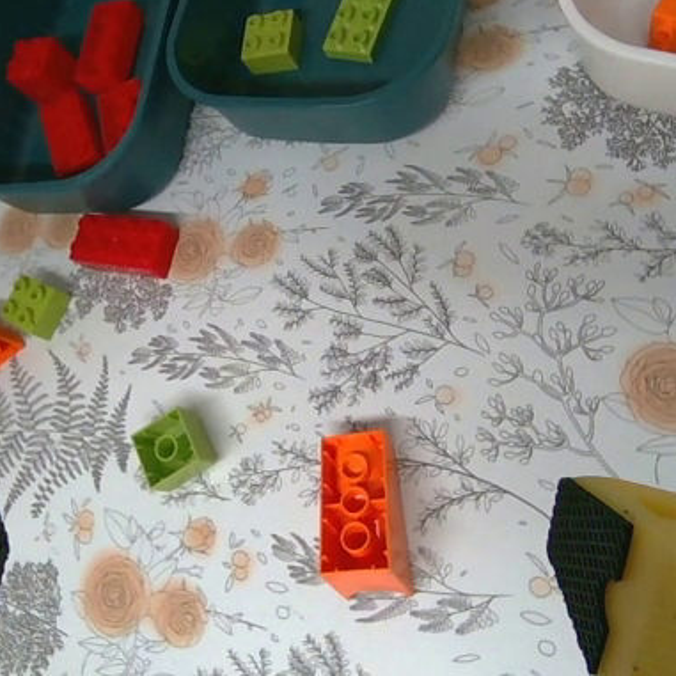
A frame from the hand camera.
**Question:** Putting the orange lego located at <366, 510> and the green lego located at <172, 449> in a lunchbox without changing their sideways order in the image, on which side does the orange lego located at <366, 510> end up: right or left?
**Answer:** right

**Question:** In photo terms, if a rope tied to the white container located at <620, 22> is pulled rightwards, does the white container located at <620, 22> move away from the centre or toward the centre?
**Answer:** away from the centre

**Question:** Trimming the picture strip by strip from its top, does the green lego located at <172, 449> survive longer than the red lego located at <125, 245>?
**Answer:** yes

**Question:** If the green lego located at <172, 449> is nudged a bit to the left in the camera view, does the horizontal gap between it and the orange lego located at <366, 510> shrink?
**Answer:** no

